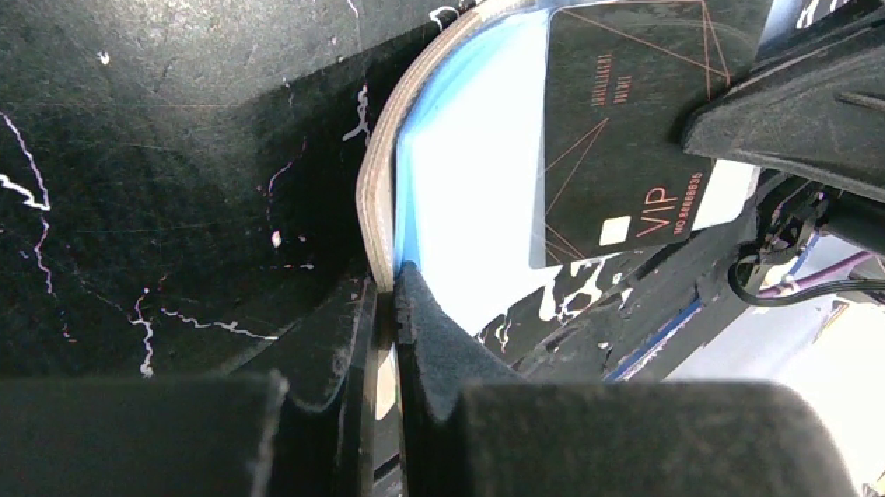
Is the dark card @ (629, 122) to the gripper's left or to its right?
right
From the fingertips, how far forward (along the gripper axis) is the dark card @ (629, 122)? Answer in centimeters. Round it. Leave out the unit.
3
